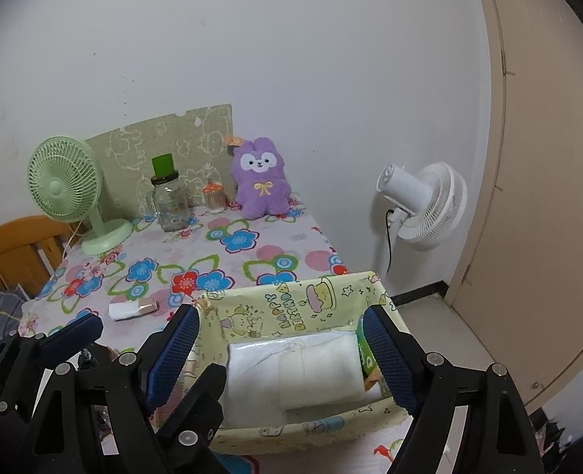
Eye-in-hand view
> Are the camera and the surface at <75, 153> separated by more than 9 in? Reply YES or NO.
YES
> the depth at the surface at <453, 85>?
26.4 in
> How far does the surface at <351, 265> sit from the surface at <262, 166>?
22.5 in
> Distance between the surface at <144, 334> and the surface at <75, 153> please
16.0 in
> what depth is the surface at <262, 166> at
23.6 in
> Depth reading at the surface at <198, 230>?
22.7 in
